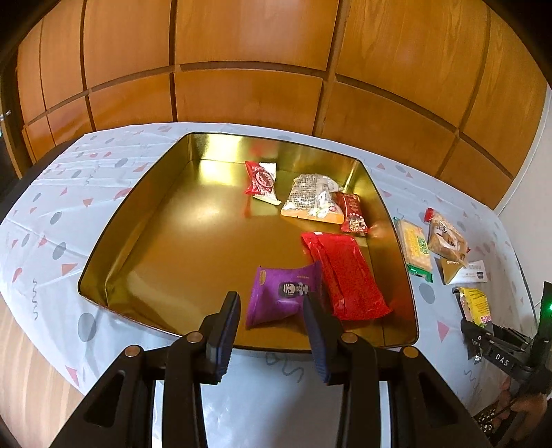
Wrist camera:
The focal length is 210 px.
[INFO] depth reading for the spot at <109, 263>: 164 millimetres
[INFO] distance the spot at <355, 286> to the spot at <214, 233>: 160 millimetres
[INFO] camera-to-spot at <214, 233> distance: 234 millimetres
[INFO] camera-to-spot at <279, 107> distance: 435 millimetres
[INFO] farther from viewpoint the spot at <111, 343> vs the spot at <354, 222>: The spot at <354, 222>
[INFO] more distant: the spot at <283, 128> or the spot at <355, 286>: The spot at <283, 128>
[INFO] the spot at <354, 222> / the spot at <111, 343> distance: 303 millimetres
